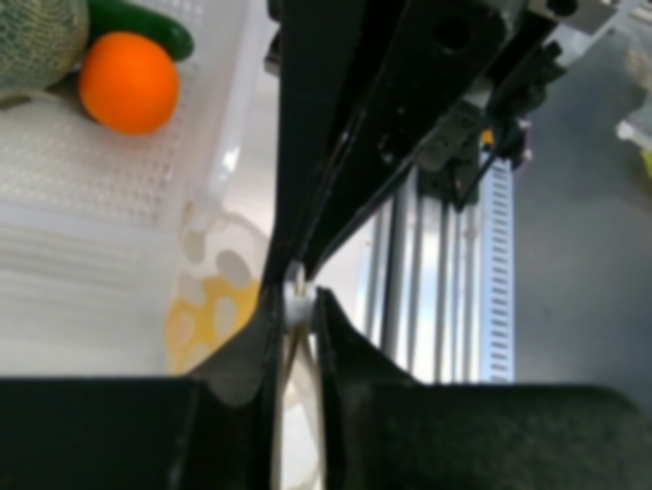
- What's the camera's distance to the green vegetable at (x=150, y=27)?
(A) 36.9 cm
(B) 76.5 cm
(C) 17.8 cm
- A
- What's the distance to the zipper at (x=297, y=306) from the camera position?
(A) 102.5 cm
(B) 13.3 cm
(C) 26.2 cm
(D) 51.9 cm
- B
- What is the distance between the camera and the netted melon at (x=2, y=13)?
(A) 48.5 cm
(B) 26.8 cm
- B
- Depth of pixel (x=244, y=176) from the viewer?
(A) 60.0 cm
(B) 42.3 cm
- B
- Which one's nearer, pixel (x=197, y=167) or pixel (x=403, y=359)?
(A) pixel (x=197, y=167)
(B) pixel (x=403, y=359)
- A
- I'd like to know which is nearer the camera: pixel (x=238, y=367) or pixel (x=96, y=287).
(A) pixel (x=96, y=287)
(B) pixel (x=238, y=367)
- B
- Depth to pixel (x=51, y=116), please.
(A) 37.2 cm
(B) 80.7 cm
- A
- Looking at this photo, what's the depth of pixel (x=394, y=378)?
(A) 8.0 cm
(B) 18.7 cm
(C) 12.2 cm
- A
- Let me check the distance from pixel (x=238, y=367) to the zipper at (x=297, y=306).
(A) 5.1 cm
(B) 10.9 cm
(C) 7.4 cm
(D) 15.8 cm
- A
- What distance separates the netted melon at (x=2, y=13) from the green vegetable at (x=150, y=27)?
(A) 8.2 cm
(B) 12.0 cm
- B
